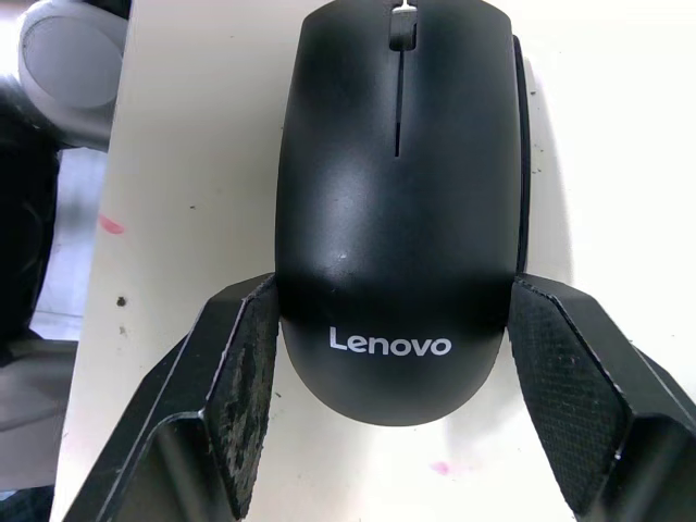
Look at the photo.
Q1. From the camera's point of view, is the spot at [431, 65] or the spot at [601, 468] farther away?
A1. the spot at [431, 65]

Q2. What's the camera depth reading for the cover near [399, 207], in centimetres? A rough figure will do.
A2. approximately 9 centimetres

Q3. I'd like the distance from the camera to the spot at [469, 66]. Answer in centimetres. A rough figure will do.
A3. approximately 10 centimetres

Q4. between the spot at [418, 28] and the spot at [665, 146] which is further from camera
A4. the spot at [665, 146]

